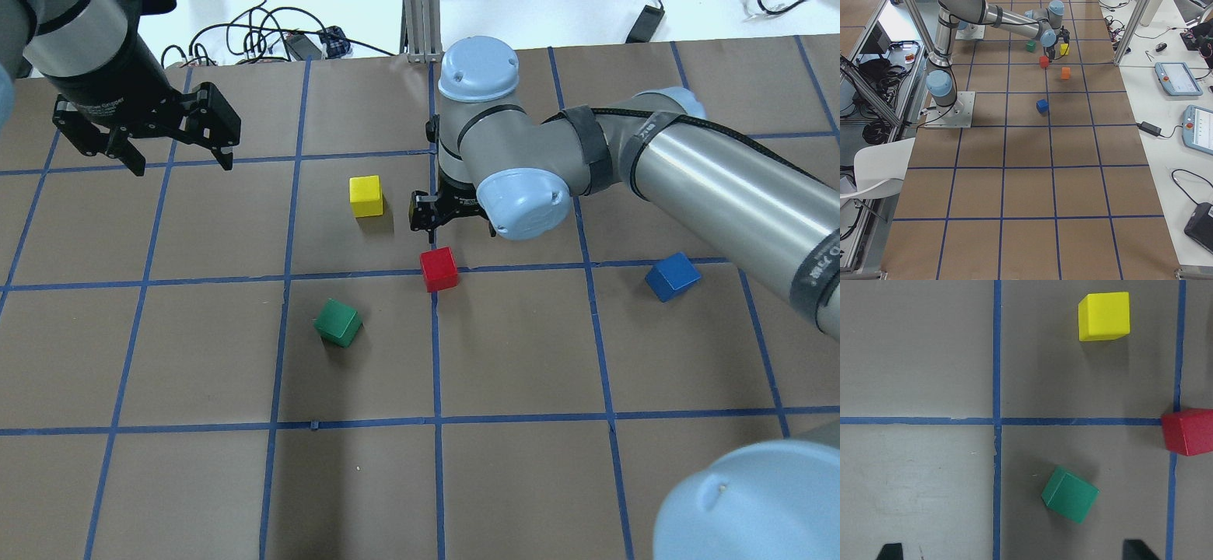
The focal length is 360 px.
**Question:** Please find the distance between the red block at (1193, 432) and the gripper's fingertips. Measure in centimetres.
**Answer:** 37.0 centimeters

